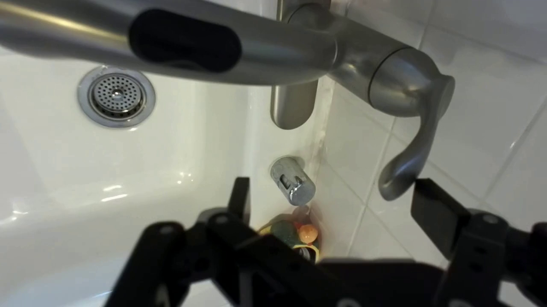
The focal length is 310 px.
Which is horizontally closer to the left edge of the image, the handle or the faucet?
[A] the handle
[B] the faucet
[B] the faucet
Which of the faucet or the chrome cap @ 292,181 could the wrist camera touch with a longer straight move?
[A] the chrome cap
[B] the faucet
[A] the chrome cap
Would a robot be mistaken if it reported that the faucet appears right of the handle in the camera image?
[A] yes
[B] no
[A] yes
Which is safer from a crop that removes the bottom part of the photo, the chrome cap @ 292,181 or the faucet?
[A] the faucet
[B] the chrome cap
[A] the faucet
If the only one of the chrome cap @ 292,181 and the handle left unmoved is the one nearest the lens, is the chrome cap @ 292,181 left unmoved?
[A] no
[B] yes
[A] no
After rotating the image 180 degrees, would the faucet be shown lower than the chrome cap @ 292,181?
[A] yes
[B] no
[A] yes
